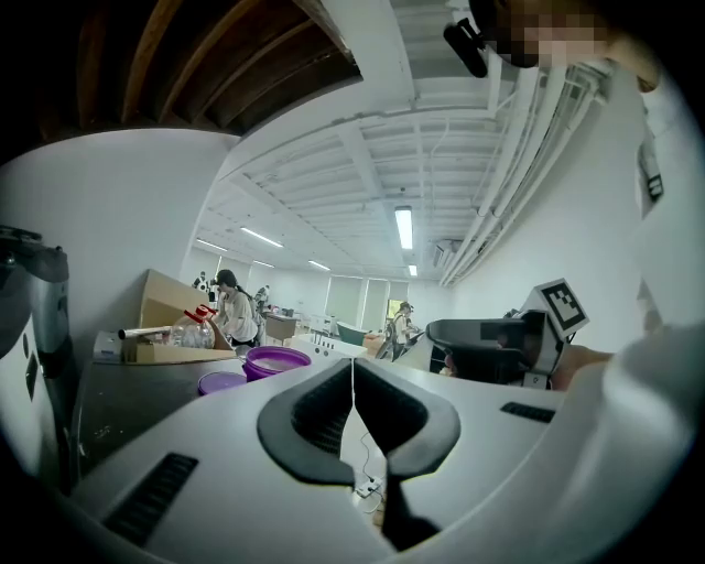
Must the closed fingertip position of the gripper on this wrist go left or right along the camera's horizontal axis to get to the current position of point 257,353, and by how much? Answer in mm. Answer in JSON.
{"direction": "left", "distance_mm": 260}

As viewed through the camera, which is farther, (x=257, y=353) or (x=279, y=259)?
(x=279, y=259)

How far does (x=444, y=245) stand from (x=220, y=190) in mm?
4045

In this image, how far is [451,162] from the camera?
1321 millimetres

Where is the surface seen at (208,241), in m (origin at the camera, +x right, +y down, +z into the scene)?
(-4.351, -1.127, 4.178)

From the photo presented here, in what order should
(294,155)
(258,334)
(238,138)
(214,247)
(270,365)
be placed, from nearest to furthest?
(270,365)
(238,138)
(294,155)
(258,334)
(214,247)

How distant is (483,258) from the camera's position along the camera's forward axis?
8.071 ft

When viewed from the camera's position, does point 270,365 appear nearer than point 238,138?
Yes

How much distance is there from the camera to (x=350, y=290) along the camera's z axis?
489.8 cm

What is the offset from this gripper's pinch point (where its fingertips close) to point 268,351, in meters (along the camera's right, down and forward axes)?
(-0.240, 0.156, 0.314)

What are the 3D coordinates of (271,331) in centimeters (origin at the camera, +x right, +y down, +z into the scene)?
(-224.1, 150.7, 438.9)

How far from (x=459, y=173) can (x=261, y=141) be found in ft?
6.459

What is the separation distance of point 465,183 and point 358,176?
125.3 centimetres

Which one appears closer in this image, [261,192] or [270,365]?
[270,365]

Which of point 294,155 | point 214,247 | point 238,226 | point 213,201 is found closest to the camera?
point 294,155

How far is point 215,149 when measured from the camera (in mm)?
1029

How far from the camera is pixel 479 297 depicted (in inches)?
99.95

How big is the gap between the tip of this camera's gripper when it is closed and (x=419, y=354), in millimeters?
102

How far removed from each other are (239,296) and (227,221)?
106.83 inches

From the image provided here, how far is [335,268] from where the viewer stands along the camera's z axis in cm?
474.9

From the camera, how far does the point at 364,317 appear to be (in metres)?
4.643

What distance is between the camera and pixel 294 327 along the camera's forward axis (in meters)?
4.573

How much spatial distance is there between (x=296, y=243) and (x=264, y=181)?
7.772ft

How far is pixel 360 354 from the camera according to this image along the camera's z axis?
3014 mm

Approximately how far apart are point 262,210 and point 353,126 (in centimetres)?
249.2

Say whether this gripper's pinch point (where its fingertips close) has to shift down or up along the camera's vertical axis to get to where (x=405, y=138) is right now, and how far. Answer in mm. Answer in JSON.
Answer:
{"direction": "up", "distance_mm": 1309}

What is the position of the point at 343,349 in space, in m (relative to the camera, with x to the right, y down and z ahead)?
(-0.135, 1.380, 3.066)
